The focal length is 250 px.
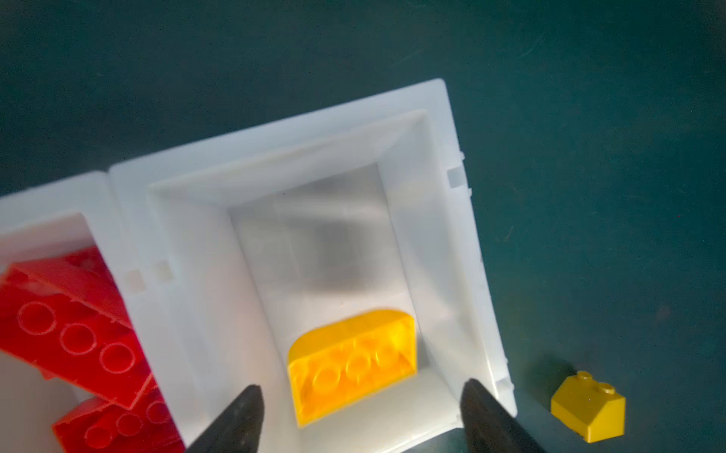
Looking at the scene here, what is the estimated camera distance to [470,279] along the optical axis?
0.351 ft

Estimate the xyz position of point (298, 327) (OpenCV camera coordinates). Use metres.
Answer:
(-0.040, 0.051, 0.173)

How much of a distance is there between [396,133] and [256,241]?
0.105m

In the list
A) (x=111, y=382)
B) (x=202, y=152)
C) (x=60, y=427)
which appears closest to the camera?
(x=202, y=152)

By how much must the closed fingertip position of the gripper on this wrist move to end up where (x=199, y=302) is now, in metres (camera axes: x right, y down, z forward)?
(-0.058, -0.032, 0.000)

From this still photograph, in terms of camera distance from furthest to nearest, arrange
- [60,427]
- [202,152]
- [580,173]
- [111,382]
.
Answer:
1. [580,173]
2. [60,427]
3. [111,382]
4. [202,152]

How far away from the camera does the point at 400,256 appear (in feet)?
0.586

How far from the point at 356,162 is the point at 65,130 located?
0.164 metres

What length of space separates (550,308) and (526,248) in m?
0.053

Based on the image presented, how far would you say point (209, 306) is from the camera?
10.1 centimetres

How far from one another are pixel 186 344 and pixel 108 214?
0.048 metres

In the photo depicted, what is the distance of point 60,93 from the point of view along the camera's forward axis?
0.465ft

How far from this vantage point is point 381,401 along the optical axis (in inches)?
6.90

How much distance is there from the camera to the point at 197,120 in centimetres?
15.3

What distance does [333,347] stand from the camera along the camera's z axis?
0.140 meters

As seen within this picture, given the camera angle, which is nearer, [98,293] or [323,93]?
[98,293]

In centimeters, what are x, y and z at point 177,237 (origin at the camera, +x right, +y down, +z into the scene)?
(-6.6, -0.4, 9.3)

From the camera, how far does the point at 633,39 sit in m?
0.194

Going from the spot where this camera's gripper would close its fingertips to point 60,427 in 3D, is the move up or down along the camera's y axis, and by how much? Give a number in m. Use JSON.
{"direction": "down", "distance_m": 0.039}

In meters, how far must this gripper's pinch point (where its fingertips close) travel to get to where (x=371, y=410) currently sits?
0.093

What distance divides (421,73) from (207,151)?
15.0cm

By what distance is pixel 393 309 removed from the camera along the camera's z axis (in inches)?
6.96

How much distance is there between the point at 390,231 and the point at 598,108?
0.615 ft

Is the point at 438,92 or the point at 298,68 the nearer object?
the point at 438,92

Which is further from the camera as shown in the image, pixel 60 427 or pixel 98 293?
pixel 60 427

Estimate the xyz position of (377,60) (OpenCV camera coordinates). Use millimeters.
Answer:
(13, -115, 167)

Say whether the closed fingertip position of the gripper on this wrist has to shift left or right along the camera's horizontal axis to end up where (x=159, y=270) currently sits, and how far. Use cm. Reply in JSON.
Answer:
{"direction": "left", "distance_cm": 6.8}
